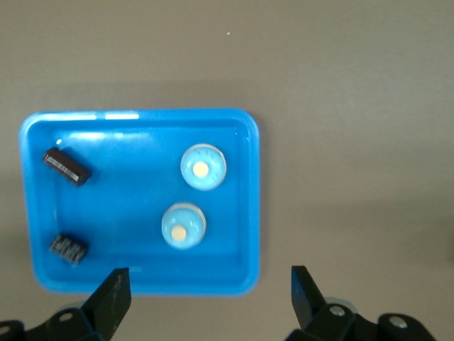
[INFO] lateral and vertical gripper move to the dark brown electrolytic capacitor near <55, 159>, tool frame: 231 millimeters to the left, 51 millimeters up.
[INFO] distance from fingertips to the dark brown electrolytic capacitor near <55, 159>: 330 millimeters.
